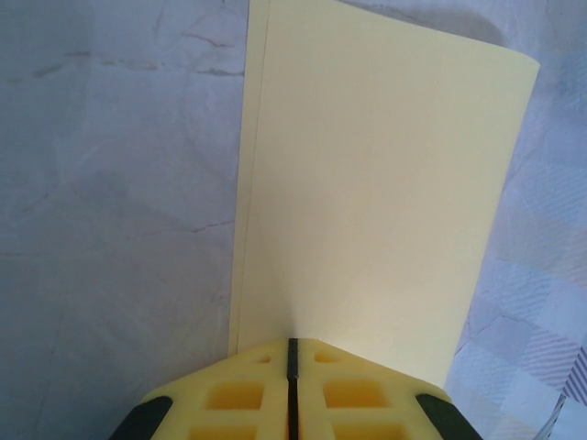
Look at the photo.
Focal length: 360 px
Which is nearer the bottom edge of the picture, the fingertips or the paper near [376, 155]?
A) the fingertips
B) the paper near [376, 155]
A
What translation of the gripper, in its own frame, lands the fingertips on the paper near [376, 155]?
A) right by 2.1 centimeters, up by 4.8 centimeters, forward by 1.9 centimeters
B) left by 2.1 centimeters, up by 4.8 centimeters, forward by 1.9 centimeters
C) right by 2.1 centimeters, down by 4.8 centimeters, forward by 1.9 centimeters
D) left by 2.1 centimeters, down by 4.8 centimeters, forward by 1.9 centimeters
A
